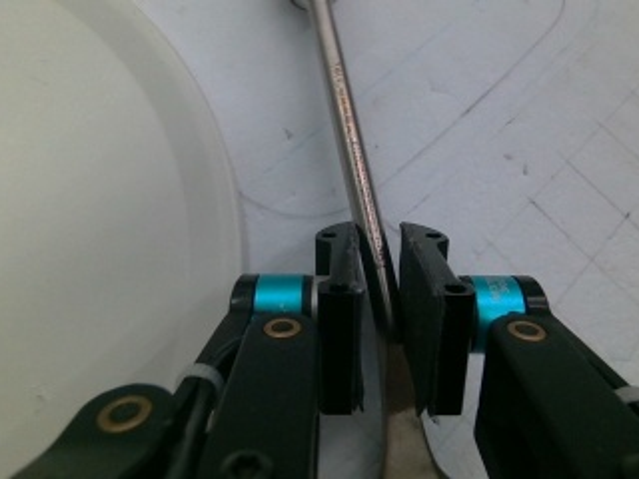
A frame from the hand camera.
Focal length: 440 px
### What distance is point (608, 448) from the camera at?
4.5 centimetres

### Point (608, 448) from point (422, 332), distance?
3.7 centimetres

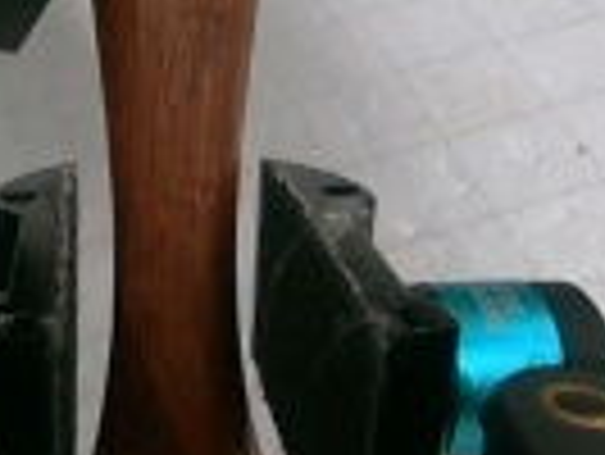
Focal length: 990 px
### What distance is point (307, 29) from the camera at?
22.6 centimetres

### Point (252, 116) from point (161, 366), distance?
12.8 centimetres

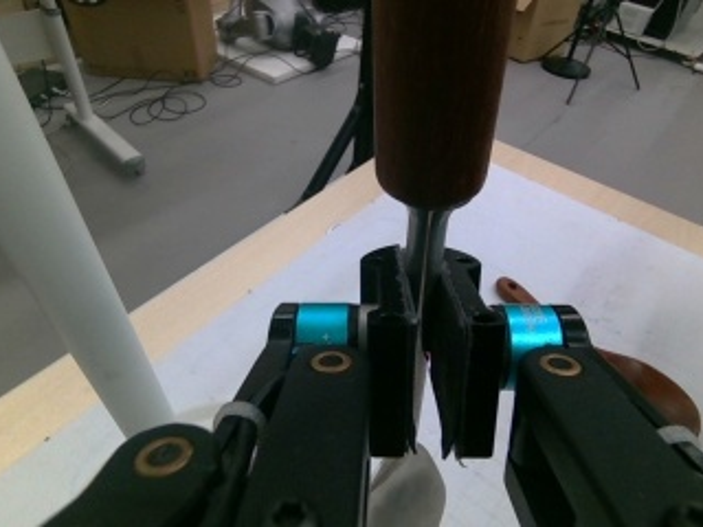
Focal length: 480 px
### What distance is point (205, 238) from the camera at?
146.4 centimetres

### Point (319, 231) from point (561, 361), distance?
49.1 centimetres

